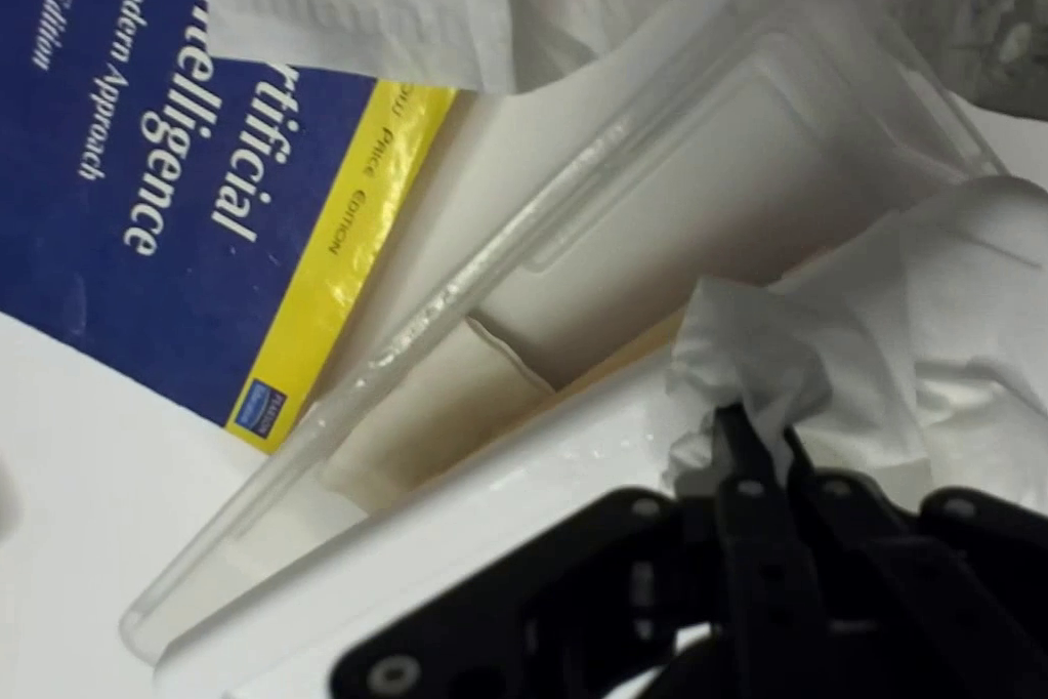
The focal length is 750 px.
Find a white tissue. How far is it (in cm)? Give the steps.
Pixel: (474, 44)
Edges: (209, 46), (616, 46)
Apparent size = 616 - 209 = 407 px
Physical size ≈ 13.0 cm
Depth = focal length · physical size / apparent size = 750 · 13.0 / 407 = 24.0 cm
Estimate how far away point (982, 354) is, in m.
0.17
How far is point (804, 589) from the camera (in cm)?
9.4
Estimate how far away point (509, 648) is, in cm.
9.1
